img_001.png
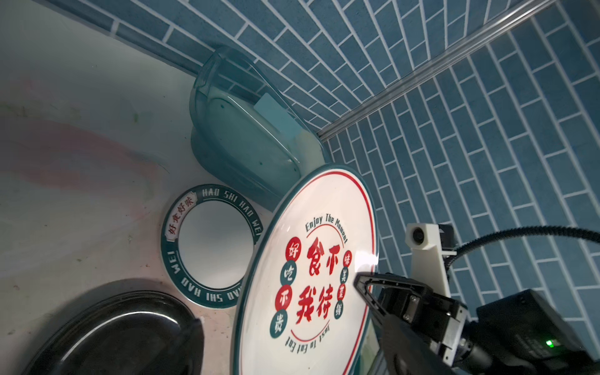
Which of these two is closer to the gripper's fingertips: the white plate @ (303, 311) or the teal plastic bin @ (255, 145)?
the white plate
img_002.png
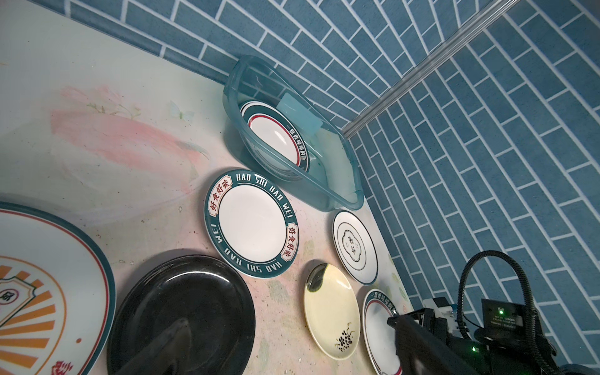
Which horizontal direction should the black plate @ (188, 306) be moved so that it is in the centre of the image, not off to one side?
right
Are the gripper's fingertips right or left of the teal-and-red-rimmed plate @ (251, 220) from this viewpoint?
right
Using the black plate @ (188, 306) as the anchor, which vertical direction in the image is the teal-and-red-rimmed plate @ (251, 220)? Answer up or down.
up
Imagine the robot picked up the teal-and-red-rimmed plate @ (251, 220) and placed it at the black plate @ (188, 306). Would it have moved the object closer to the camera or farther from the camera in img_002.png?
closer
